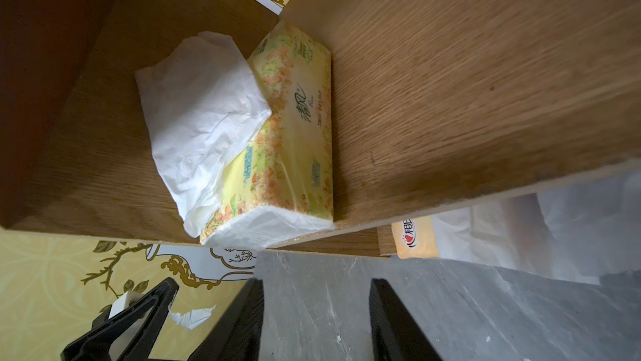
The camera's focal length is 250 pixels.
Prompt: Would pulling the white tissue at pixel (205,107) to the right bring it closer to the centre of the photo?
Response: yes

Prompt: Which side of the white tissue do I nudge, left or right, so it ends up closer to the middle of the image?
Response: left

